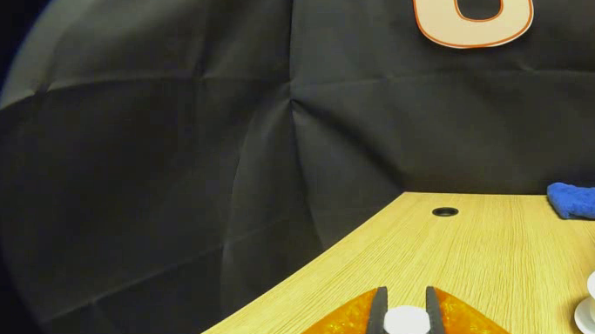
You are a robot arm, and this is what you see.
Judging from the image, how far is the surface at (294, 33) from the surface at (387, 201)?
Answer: 61.8 cm
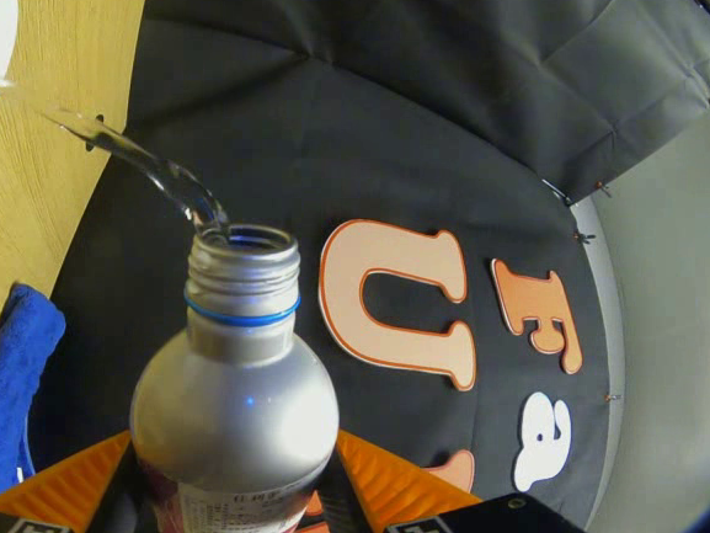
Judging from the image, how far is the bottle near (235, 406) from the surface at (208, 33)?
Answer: 80.1 cm
